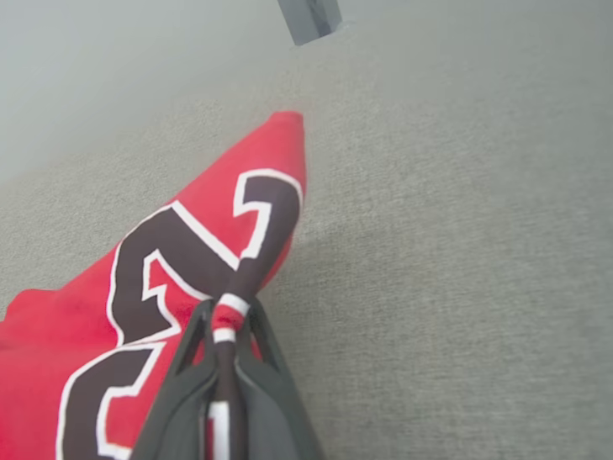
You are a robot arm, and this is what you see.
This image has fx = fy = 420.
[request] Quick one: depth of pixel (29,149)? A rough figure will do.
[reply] 29 inches.
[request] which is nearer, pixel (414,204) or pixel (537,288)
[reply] Pixel (537,288).
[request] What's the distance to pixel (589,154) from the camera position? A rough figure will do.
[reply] 7 inches.
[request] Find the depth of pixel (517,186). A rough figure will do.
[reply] 7 inches.
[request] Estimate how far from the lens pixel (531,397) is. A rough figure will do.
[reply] 5 inches.
